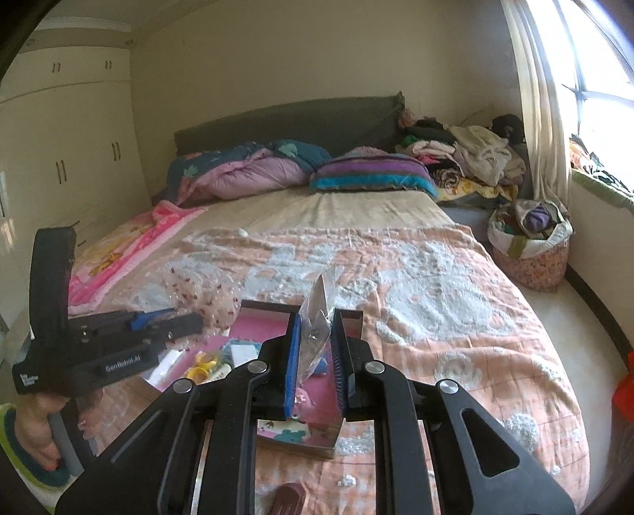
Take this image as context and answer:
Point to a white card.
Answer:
[317, 317]

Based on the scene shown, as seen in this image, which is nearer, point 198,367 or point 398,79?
point 198,367

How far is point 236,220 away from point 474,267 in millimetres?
878

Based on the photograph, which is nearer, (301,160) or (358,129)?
(301,160)

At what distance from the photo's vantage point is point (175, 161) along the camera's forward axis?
1.307 m

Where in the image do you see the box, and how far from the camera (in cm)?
(262,313), 42.7 cm

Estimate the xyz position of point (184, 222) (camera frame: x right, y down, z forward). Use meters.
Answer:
(-0.640, -0.183, 1.068)

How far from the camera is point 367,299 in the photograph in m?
0.445

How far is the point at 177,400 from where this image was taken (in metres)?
0.056

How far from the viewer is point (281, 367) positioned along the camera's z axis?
0.261 feet

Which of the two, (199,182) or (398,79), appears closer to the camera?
(199,182)

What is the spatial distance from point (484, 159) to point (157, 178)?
3151 millimetres

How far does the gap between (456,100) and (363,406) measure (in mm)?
2422

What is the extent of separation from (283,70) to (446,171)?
1.697 meters

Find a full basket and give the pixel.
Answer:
(531, 246)

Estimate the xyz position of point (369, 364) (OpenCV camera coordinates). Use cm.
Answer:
(1.9, 3.6, 7.7)

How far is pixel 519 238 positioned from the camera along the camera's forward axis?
95.7cm

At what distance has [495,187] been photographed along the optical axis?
4.049ft

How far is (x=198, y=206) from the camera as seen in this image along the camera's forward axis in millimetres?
1317

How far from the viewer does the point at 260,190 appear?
1304 mm
